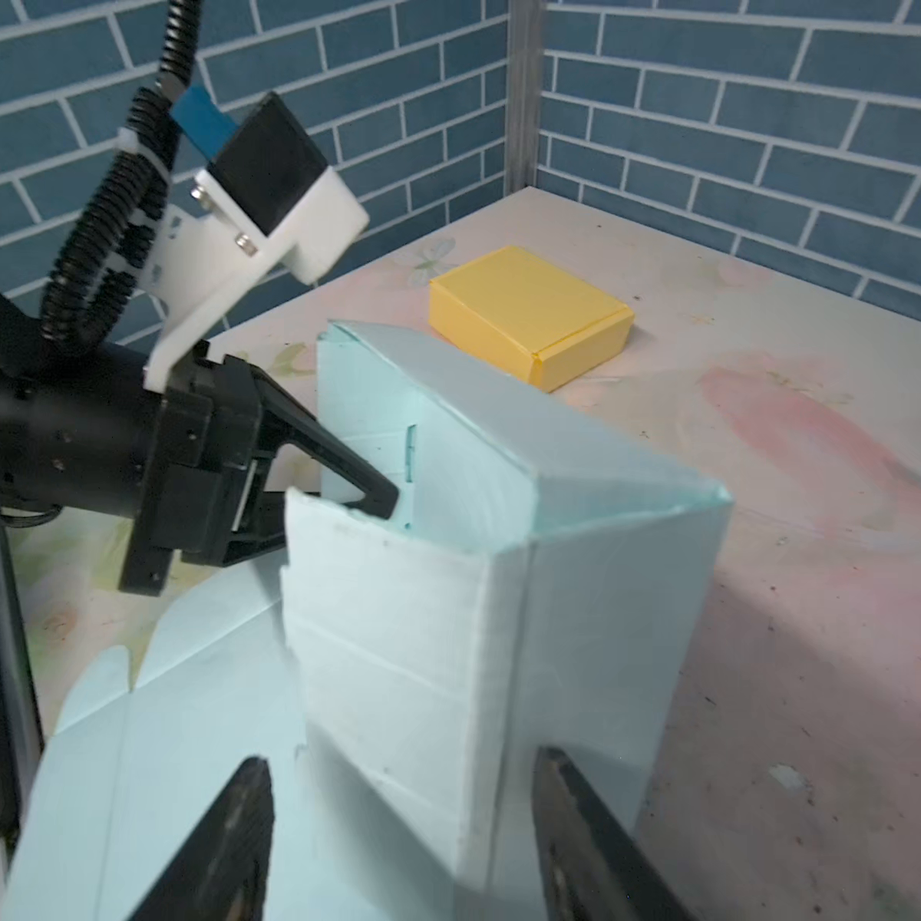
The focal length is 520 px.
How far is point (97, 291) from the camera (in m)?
0.169
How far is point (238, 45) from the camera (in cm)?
49.4
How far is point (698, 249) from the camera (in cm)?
56.4
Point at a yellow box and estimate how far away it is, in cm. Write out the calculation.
Position in the image: (523, 315)
Endpoints: (444, 274), (606, 359)
Apparent span = √((606 − 444)² + (359 − 274)²) = 183 px
Real span ≈ 16.8 cm
Depth = focal length × real span / apparent span = 520 × 16.8 / 183 = 47.7 cm
